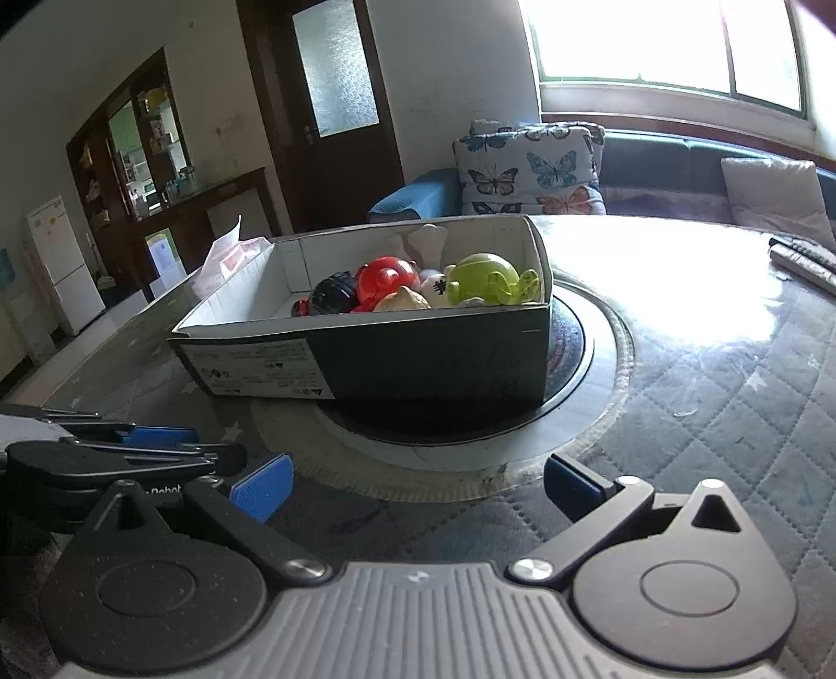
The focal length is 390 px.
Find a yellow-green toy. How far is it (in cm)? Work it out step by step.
Pixel: (483, 274)
Endpoints: (447, 279), (539, 278)
Size in the image = √((539 − 447)² + (279 − 278)²) = 92 px
Physical size ≈ 5.7 cm
Depth = focal length × physical size / size in the image = 390 × 5.7 / 92 = 24.2 cm
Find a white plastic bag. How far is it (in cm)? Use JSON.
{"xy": [228, 255], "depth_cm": 46.2}
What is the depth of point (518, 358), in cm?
22.6
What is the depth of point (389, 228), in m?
0.384
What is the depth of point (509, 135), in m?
1.396
